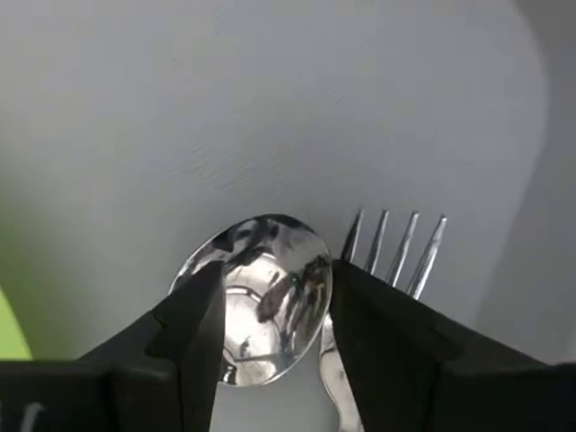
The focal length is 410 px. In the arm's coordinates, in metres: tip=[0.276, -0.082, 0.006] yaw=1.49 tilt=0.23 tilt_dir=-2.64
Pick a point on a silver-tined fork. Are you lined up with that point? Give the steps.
Silver-tined fork: at (401, 248)
Going straight down, the gripper lands at: (275, 271)
Gap right in the picture ≈ 0.036 m
Gap up in the picture ≈ 0.005 m
Picture right, in the arm's axes = (cos(yaw), sin(yaw)) = (cos(1.49), sin(1.49)) = (0.081, 0.997)
Picture up, in the arm's axes = (-sin(yaw), cos(yaw)) = (-0.997, 0.081)
Move = gap right × picture right + gap up × picture up = 0.036 × (0.081, 0.997) + 0.005 × (-0.997, 0.081) = (-0.002, 0.036) m
New position = tip + move = (0.276, -0.082) + (-0.002, 0.036) = (0.274, -0.046) m
Length of the move = √((-0.002)² + 0.036²) = 0.036 m
Lined up (within 0.02 m)? 0.036 ≥ 0.02, so no
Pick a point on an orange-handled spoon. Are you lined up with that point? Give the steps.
Orange-handled spoon: at (258, 294)
Going straight down, the gripper lands at: (275, 271)
Gap right in the picture ≈ -0.004 m
Gap up in the picture ≈ -0.006 m
Picture right, in the arm's axes = (cos(yaw), sin(yaw)) = (cos(1.49), sin(1.49)) = (0.081, 0.997)
Picture up, in the arm's axes = (-sin(yaw), cos(yaw)) = (-0.997, 0.081)
Move = gap right × picture right + gap up × picture up = -0.004 × (0.081, 0.997) + (-0.006) × (-0.997, 0.081) = (0.006, -0.004) m
New position = tip + move = (0.276, -0.082) + (0.006, -0.004) = (0.282, -0.086) m
Length of the move = √(0.006² + (-0.004)²) = 0.007 m
Lined up (within 0.02 m)? 0.007 < 0.02, so yes
